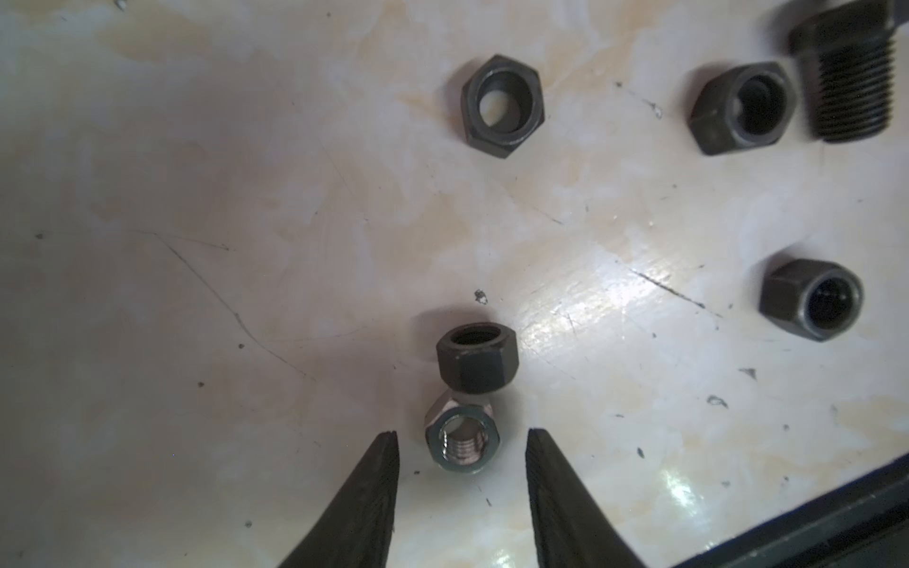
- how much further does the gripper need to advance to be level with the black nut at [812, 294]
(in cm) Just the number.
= 2
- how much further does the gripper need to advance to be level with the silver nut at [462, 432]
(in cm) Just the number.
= 1
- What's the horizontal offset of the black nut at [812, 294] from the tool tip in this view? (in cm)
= right by 11
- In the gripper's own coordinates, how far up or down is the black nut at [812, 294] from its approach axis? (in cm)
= up by 4
